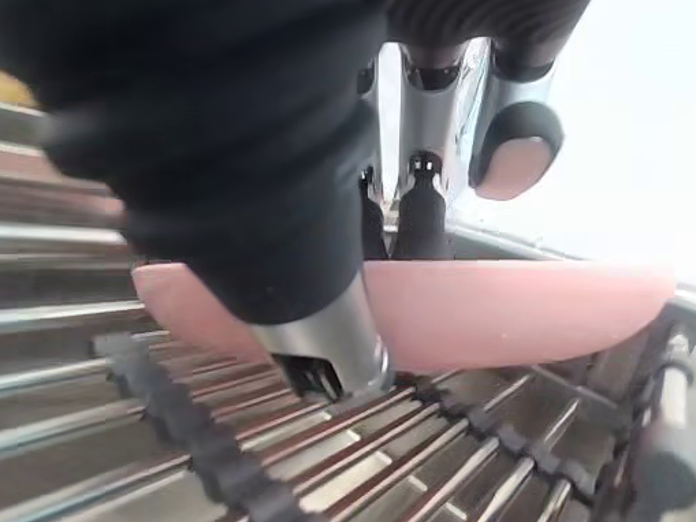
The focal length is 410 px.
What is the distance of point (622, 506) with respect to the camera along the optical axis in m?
0.095

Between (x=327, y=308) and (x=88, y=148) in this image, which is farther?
(x=327, y=308)

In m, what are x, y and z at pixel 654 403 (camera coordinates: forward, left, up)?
(0.126, -0.096, -0.045)

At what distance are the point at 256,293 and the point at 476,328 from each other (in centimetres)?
5.6

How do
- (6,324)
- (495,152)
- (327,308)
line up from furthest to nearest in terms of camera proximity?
(6,324)
(495,152)
(327,308)

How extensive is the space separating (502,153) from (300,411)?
0.386ft

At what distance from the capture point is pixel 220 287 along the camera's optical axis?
0.218ft

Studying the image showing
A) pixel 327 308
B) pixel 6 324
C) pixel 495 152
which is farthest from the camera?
pixel 6 324

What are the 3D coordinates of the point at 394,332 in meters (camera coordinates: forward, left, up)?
(0.100, -0.011, -0.018)

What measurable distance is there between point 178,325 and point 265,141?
102 mm

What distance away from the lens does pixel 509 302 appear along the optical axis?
0.094m

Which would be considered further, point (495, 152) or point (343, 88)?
point (495, 152)

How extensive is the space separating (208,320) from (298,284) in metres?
0.074

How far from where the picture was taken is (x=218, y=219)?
54mm

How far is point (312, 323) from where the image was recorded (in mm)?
75

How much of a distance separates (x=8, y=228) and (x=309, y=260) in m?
0.203

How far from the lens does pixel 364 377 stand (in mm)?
93

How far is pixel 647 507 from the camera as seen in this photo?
92 mm

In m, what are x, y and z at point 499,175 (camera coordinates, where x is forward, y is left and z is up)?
(0.122, -0.045, 0.025)

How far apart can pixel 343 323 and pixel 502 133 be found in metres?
0.071

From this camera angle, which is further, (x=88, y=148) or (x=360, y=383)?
(x=360, y=383)

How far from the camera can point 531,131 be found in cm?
10.9

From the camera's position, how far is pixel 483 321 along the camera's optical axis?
3.82 inches
